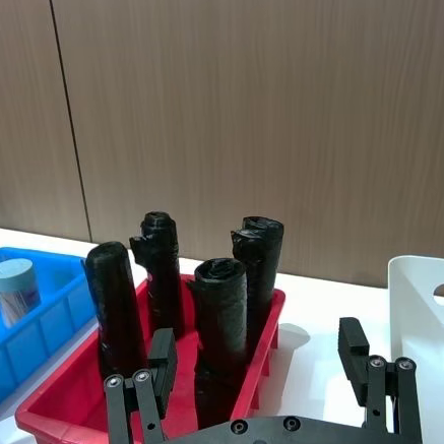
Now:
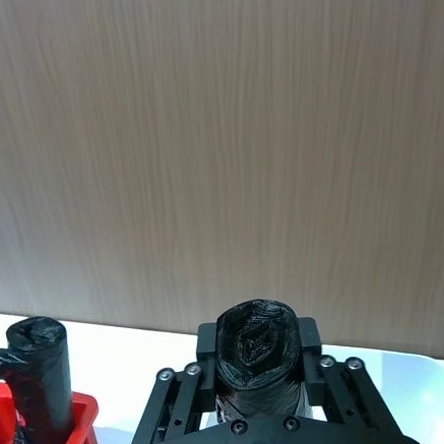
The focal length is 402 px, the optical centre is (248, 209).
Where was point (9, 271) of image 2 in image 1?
[184, 219]
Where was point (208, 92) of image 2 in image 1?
[378, 73]
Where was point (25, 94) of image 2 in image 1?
[234, 75]
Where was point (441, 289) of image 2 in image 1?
out of view
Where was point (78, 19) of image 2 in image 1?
[287, 20]
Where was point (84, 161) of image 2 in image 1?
[268, 126]
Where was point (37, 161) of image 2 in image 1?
[230, 126]
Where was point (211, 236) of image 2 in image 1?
[361, 190]
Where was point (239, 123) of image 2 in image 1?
[399, 97]
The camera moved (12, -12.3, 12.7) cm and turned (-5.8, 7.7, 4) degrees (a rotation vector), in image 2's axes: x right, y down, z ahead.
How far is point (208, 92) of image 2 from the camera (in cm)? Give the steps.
Same point in image 1: (378, 73)
Lens distortion: small
Without the rotation = (378, 73) rotated by (5.8, -7.7, -4) degrees = (313, 24)
Disparity in x = 313 - 208 = 105 px
Pixels from centre = 313 - 248 = 65 px
Depth = (focal length × move right - pixels from centre × move ahead) / disparity = (402 × 12 - 65 × 12.7) / 105 = (4824 - 825.5) / 105 = 3998.5 / 105 = 38.1 cm
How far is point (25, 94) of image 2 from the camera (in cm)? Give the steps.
Same point in image 1: (234, 75)
Lens distortion: small
Without the rotation = (234, 75) rotated by (5.8, -7.7, -4) degrees = (166, 29)
Disparity in x = 166 - 25 = 141 px
Pixels from centre = 166 - 248 = -82 px
Depth = (focal length × move right - pixels from centre × move ahead) / disparity = (402 × 12 - (-82) × 12.7) / 141 = (4824 - (-1041.4)) / 141 = 5865.4 / 141 = 41.6 cm
